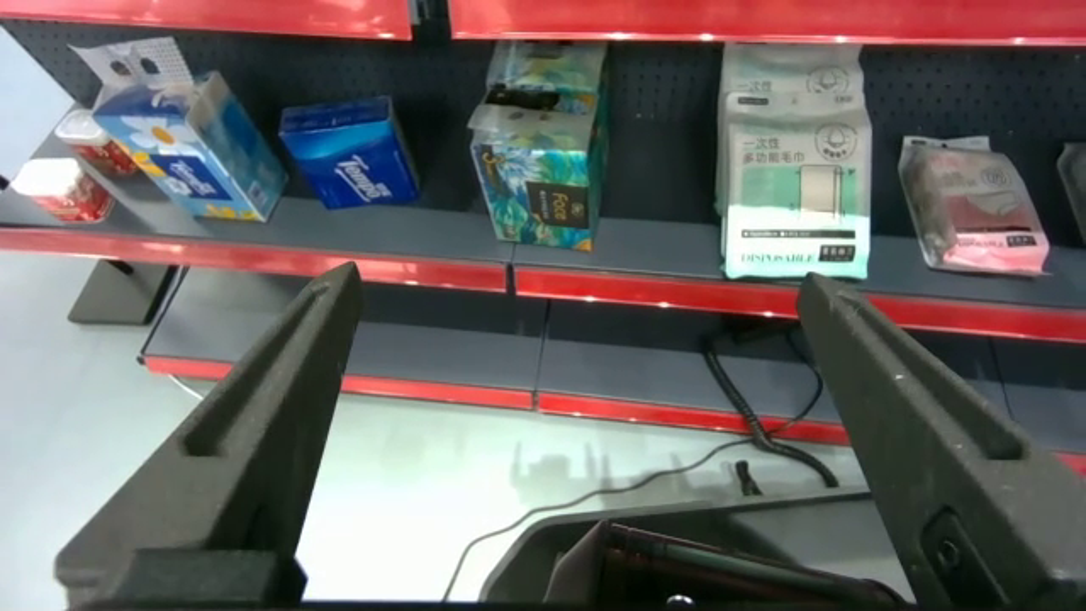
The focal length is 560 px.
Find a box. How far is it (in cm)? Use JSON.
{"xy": [341, 136], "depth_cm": 70.8}
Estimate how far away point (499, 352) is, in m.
1.108
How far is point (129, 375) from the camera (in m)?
1.422
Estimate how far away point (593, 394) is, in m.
1.064
